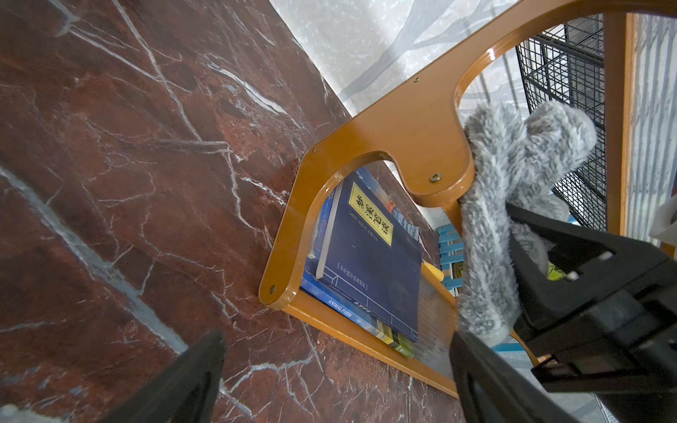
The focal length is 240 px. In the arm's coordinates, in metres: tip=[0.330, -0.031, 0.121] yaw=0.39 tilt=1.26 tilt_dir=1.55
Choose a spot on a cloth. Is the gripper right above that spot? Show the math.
Cloth: at (513, 175)
Going straight down, the gripper lands at: (204, 359)
Error right in the picture ≈ 0.078 m
Error up in the picture ≈ 0.090 m
Picture right, in the arm's axes = (cos(yaw), sin(yaw)) = (cos(0.39), sin(0.39)) = (0.925, 0.380)
Picture up, in the arm's axes = (-sin(yaw), cos(yaw)) = (-0.380, 0.925)
Move = error right × picture right + error up × picture up = 0.078 × (0.925, 0.380) + 0.090 × (-0.380, 0.925) = (0.038, 0.113) m
New position = tip + move = (0.330, -0.031) + (0.038, 0.113) = (0.368, 0.082) m
Distance to move = √(0.038² + 0.113²) = 0.119 m
Lined up (within 0.02 m)? 0.119 ≥ 0.02, so no
